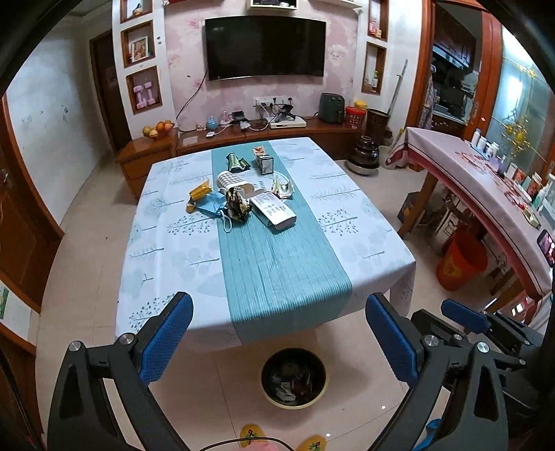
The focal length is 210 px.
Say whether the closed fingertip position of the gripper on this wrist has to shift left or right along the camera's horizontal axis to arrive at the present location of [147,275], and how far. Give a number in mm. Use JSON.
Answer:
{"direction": "left", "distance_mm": 271}

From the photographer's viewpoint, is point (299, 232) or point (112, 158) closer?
point (299, 232)

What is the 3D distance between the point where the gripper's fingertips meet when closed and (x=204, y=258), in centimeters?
32.2

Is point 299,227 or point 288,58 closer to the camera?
point 299,227

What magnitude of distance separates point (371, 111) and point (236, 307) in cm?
225.6

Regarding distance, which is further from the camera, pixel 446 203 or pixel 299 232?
pixel 446 203

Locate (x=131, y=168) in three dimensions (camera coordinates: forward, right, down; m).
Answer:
(1.320, -1.121, -0.515)

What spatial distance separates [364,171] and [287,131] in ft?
2.624

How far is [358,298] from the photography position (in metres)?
0.412

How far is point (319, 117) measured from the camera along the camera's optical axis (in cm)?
190.8

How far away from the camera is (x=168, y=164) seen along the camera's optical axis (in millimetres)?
689

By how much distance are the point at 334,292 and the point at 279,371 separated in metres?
0.580

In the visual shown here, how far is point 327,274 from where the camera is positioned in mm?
396

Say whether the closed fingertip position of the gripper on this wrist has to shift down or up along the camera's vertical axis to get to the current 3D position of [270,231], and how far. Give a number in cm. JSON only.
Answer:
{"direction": "up", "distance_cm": 4.3}

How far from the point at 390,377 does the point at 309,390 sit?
0.422 m

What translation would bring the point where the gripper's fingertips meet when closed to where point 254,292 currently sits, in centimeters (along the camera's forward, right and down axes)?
(24.0, -4.0, 6.8)

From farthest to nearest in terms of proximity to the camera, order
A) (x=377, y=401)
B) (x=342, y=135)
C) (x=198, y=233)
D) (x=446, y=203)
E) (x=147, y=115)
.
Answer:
(x=342, y=135) → (x=147, y=115) → (x=446, y=203) → (x=377, y=401) → (x=198, y=233)

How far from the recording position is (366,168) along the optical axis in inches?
71.35

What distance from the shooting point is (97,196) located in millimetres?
1709

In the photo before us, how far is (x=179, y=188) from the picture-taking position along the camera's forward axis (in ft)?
1.910

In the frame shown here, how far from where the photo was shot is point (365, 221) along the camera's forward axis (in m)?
0.497

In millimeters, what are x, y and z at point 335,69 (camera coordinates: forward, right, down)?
(1645, 603, -1693)

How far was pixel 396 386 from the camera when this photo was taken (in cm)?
70.3

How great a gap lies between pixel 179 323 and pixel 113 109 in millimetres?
3634

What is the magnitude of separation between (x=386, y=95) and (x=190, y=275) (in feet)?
8.538

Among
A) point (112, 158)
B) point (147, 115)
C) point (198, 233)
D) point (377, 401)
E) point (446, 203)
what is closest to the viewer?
point (198, 233)

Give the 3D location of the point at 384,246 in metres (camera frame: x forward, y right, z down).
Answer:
(0.443, 0.245, 0.026)
